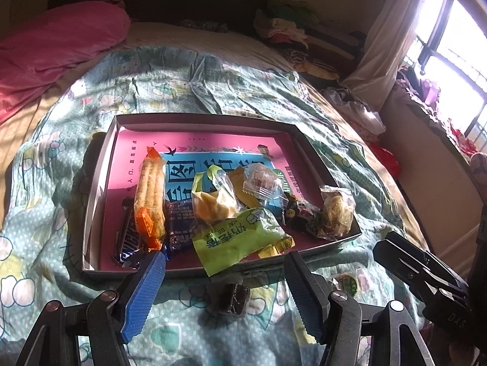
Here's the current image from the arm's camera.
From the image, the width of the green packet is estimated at 3.7 cm.
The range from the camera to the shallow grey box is 30.7 cm.
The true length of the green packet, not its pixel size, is 7.6 cm.
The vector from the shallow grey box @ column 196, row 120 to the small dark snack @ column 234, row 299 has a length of 25.6 cm.
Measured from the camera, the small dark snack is 16.8 cm away.
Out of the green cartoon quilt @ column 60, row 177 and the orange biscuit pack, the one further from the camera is the green cartoon quilt.
